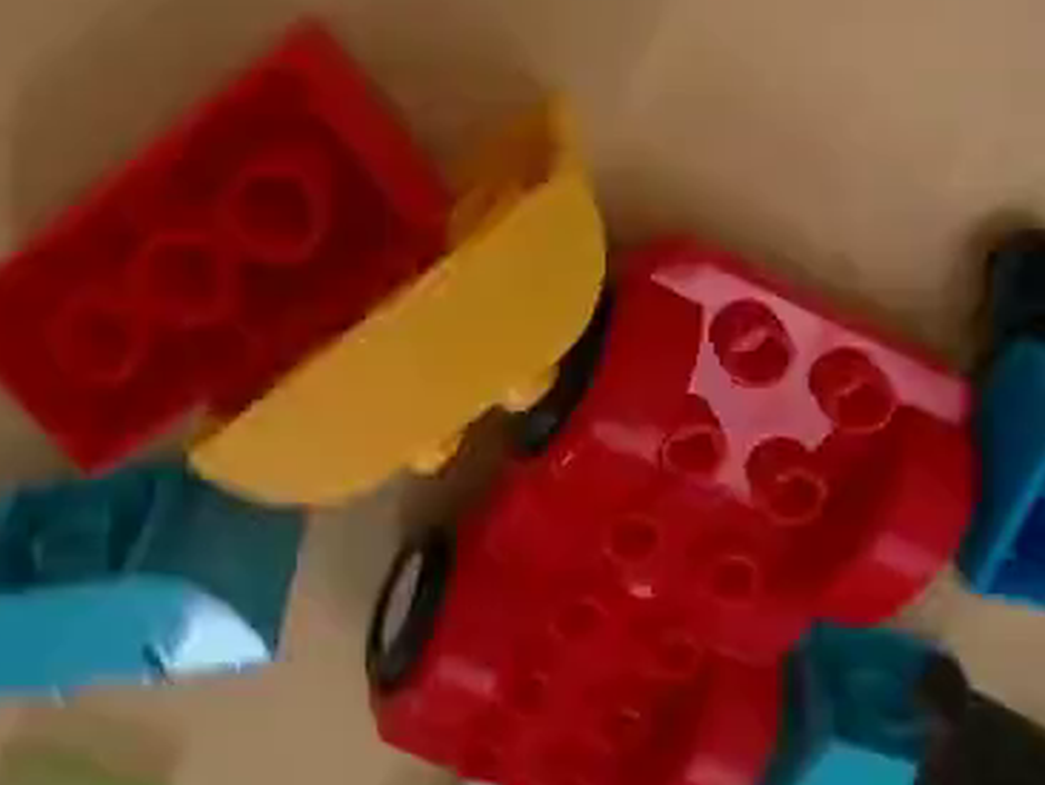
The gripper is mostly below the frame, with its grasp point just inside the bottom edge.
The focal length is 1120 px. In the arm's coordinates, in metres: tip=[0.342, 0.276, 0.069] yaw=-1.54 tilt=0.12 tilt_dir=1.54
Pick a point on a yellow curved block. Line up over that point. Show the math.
Yellow curved block: pixel (426, 329)
Going straight down, the gripper lands at: (446, 430)
Offset right in the image ≈ -0.003 m
Offset up in the image ≈ 0.014 m
Image right, in the arm's axes = (cos(yaw), sin(yaw)) = (cos(-1.54), sin(-1.54)) = (0.031, -1.000)
Image up, in the arm's axes = (-sin(yaw), cos(yaw)) = (1.000, 0.031)
Move = offset right × image right + offset up × image up = -0.003 × (0.031, -1.000) + 0.014 × (1.000, 0.031) = (0.014, 0.003) m
New position = tip + move = (0.342, 0.276) + (0.014, 0.003) = (0.356, 0.279) m
Length of the move = √(0.014² + 0.003²) = 0.014 m
Lined up before moving (within 0.02 m)? 0.014 < 0.02, so yes
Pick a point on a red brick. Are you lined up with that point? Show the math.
Red brick: pixel (209, 252)
Going straight down, the gripper lands at: (446, 430)
Offset right in the image ≈ -0.031 m
Offset up in the image ≈ 0.022 m
Image right, in the arm's axes = (cos(yaw), sin(yaw)) = (cos(-1.54), sin(-1.54)) = (0.031, -1.000)
Image up, in the arm's axes = (-sin(yaw), cos(yaw)) = (1.000, 0.031)
Move = offset right × image right + offset up × image up = -0.031 × (0.031, -1.000) + 0.022 × (1.000, 0.031) = (0.021, 0.032) m
New position = tip + move = (0.342, 0.276) + (0.021, 0.032) = (0.363, 0.308) m
Length of the move = √(0.021² + 0.032²) = 0.038 m
Lined up (within 0.02 m)? 0.038 ≥ 0.02, so no
